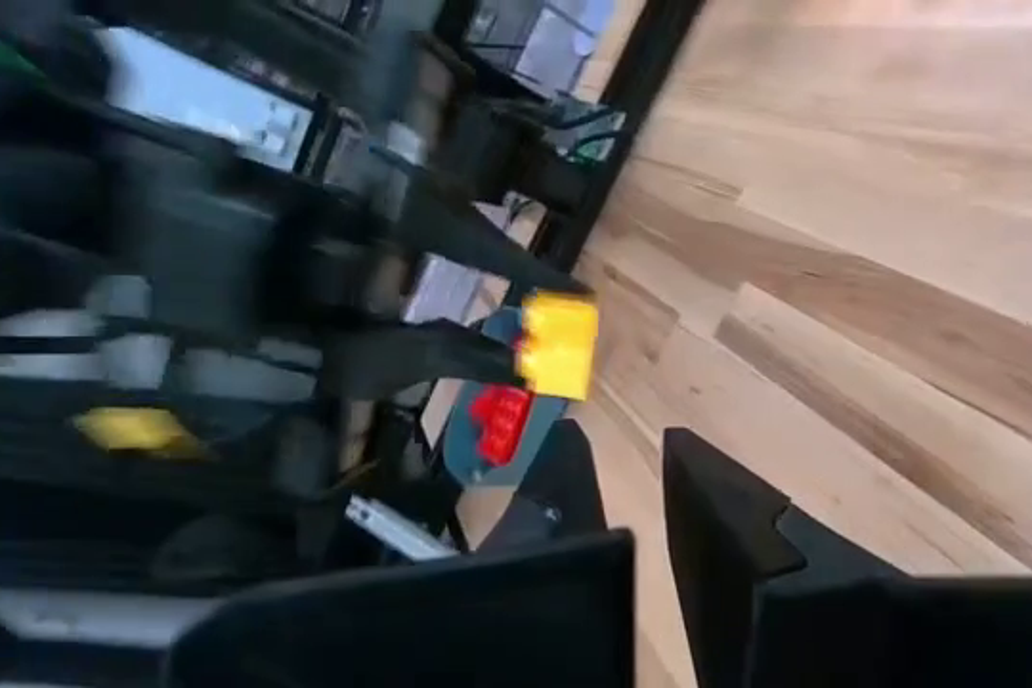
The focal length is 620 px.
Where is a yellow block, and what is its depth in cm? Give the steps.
Position in the image: (557, 314)
Opposite edges: (550, 393), (564, 295)
Size in pixels = sqrt((564 - 550)**2 + (393 - 295)**2) = 99 px
Physical size ~ 3.7 cm
Depth = focal length * physical size / size in pixels = 620 * 3.7 / 99 = 23.2 cm
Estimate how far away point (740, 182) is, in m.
0.450
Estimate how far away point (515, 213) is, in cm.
74.9
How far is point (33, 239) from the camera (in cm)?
18.7
